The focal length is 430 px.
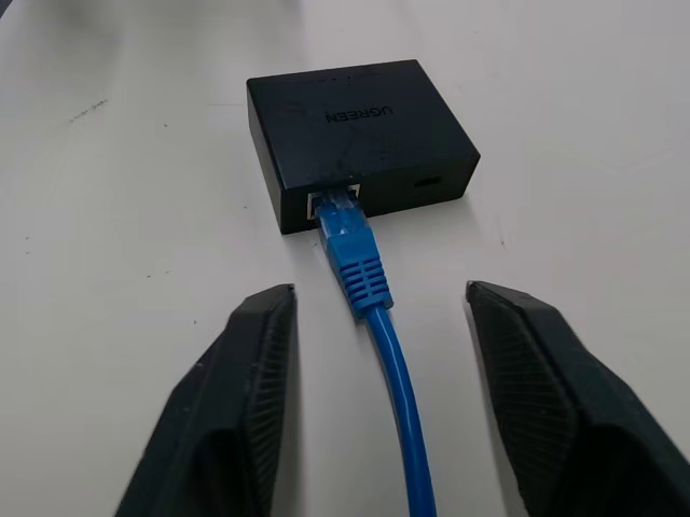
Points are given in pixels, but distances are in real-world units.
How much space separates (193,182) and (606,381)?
0.115 meters

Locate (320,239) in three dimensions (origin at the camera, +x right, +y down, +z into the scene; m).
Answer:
(-0.005, -0.005, 0.121)

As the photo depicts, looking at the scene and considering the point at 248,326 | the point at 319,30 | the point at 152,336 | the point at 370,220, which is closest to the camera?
the point at 248,326

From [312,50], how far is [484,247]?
10.8cm

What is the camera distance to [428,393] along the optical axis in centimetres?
10.0

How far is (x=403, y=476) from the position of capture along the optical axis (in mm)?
91

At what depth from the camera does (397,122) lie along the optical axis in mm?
123

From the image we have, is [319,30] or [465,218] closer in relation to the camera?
[465,218]

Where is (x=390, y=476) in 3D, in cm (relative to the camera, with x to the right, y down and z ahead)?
(1.1, 4.7, 9.0)

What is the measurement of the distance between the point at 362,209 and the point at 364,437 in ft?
0.203

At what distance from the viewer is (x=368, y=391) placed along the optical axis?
10.0 cm

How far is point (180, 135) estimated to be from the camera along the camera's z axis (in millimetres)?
141

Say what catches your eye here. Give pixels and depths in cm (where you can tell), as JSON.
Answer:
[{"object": "blue Ethernet cable", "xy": [367, 313]}, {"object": "small black box", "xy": [362, 128], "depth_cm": 12.0}]

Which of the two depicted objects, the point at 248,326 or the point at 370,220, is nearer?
the point at 248,326

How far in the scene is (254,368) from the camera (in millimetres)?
67

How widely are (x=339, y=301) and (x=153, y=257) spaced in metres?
0.051

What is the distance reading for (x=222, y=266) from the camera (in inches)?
4.53

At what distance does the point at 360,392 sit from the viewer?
0.325 ft
